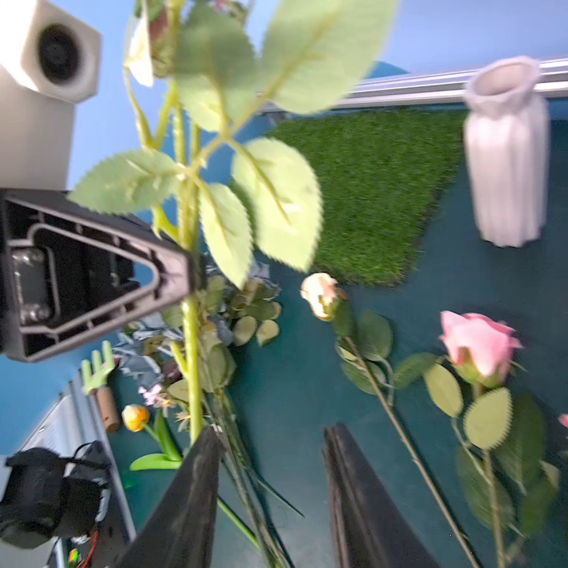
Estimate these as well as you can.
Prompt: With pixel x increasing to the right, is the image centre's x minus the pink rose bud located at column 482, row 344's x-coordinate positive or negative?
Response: negative

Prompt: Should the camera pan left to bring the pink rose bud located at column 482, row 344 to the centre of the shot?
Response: no

